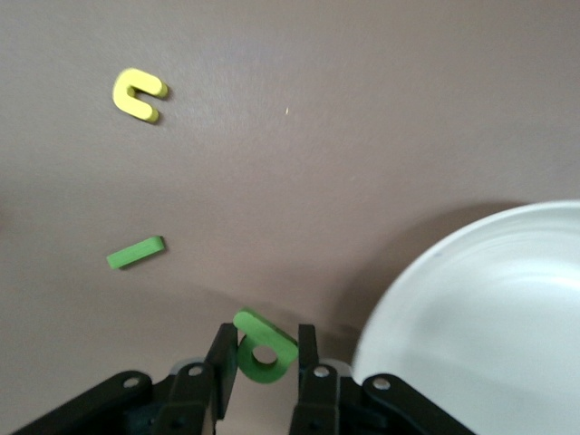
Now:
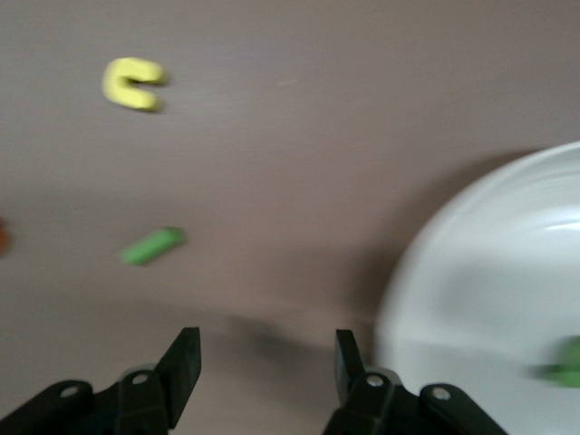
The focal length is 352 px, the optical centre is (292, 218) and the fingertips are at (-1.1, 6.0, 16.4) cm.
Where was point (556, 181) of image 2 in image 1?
[526, 235]
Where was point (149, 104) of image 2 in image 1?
[150, 116]
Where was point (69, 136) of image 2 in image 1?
[70, 136]
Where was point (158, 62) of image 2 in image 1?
[163, 76]
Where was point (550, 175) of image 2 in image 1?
[521, 228]
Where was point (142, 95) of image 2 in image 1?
[145, 106]
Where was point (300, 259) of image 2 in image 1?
[286, 277]
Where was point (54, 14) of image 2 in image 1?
[70, 19]
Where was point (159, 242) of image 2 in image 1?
[144, 249]
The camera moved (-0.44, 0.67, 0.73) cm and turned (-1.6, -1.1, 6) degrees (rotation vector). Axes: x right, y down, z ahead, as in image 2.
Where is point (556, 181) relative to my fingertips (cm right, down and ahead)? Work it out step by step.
Same point in image 1: (526, 235)
Lens distortion: small
Without the rotation = (526, 235) rotated by (1.6, 1.1, -6) degrees = (536, 200)
Shift in x = 536 - 556 = -20 px
Pixels from centre = 536 - 292 = 244 px
Depth = (focal length * move right - pixels from centre * move ahead) / shift = (352 * (-0.44) - 244 * 0.73) / (-20) = (-154.88 - 178.12) / (-20) = -333 / (-20) = 16.6 cm
Right of the camera ≈ 12.7 cm
Down from the camera ≈ -1.8 cm
From the fingertips = (right, down, depth) - fingertips = (12.7, -1.8, 16.6) - (-1.1, 6.0, 16.4) = (13.8, -7.8, 0.2) cm
If I closed now, would that point be between the fingertips? no
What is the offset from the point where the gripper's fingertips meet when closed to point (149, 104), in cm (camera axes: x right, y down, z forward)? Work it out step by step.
Same point in image 1: (150, 116)
Lens distortion: small
Without the rotation = (150, 116) rotated by (1.6, 1.1, -6) degrees = (146, 121)
Shift in y = 121 - 104 = 17 px
Pixels from centre = 121 - 218 = -97 px
Depth = (focal length * move down - pixels from centre * move ahead) / shift = (352 * 0.67 - (-97) * 0.73) / 17 = (235.84 - (-70.81)) / 17 = 306.65 / 17 = 18.0 cm
Right of the camera = (x - centre x) * depth / focal length = (149 - 292) * 18.0 / 352 = -7.3 cm
Down from the camera = (y - centre y) * depth / focal length = (104 - 218) * 18.0 / 352 = -5.8 cm
From the fingertips = (right, down, depth) - fingertips = (-7.3, -5.8, 18.0) - (-1.1, 6.0, 16.4) = (-6.2, -11.8, 1.6) cm
If I closed now, would that point be between the fingertips? no
